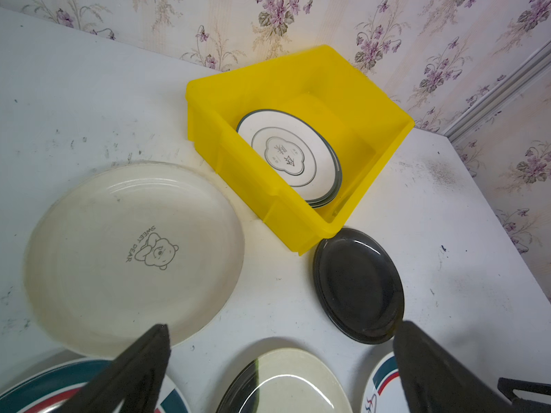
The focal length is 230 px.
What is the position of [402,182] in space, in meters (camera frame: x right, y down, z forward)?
(0.283, -0.050, 0.507)

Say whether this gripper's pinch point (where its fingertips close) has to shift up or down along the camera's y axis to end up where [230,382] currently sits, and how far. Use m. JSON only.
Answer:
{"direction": "down", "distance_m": 0.117}

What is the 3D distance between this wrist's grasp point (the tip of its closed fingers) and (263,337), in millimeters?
197

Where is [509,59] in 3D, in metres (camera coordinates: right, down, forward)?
(0.606, -0.355, 0.573)

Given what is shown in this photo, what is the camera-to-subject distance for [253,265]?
305 mm

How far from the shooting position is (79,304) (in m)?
0.23

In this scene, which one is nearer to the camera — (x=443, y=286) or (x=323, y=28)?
(x=443, y=286)

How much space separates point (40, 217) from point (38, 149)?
0.09 meters

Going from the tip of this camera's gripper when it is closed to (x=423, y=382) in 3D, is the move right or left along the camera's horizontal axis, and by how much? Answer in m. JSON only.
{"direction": "right", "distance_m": 0.047}

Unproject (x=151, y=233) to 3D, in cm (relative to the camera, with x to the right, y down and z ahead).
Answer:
(-14.5, 2.9, 27.9)

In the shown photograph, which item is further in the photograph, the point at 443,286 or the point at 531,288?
the point at 531,288

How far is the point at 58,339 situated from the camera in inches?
7.61

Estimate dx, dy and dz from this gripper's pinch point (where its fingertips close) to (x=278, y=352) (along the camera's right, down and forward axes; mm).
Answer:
(1, 96, 156)

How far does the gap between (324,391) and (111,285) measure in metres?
0.25

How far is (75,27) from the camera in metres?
0.41

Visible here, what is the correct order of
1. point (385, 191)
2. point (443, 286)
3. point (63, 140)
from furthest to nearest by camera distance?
point (385, 191) > point (443, 286) > point (63, 140)

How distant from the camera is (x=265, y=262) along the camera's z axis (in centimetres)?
31.3

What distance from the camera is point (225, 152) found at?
0.964 feet

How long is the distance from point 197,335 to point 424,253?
40.3 cm

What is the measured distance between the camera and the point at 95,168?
297mm

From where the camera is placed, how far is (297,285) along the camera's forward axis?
313mm

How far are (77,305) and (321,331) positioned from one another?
0.858 feet

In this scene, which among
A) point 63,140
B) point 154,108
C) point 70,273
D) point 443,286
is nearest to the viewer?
point 70,273

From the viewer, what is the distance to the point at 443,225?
0.48m

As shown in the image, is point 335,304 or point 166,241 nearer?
point 166,241

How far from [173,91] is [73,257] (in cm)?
28.5

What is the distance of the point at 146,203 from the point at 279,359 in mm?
231
